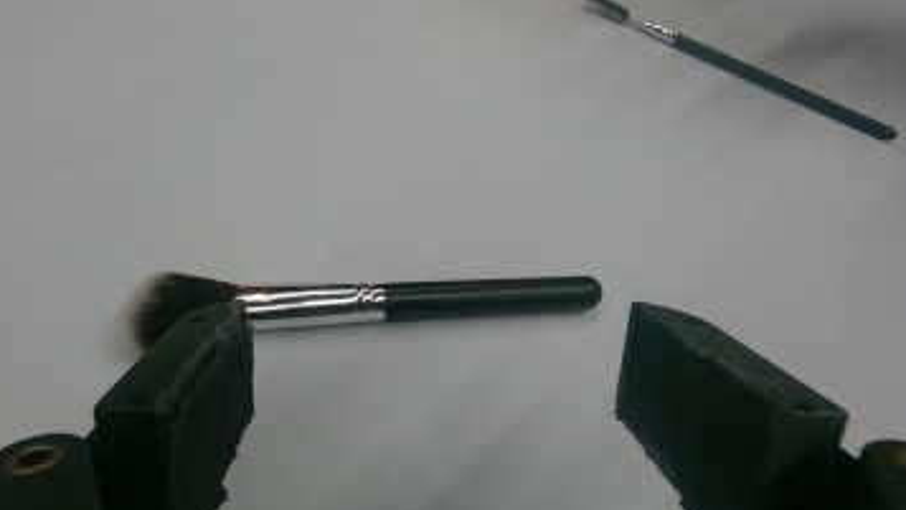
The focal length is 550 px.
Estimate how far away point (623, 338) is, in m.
0.181
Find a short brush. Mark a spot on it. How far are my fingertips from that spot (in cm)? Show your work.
Where the fingertips would meet: at (438, 333), depth ≈ 11.2 cm
Short brush: at (285, 308), depth ≈ 17.3 cm
Ahead = object depth − fingertip depth = 17.3 − 11.2 = 6.1 cm
Right of the fingertips ≈ -4.2 cm
Down from the fingertips ≈ -0.4 cm
Straight-line distance = √(ahead² + right² + down²) = √(6.1² + (-4.2)² + (-0.4)²) = 7.4 cm
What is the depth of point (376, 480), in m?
0.147
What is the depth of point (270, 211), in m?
0.204
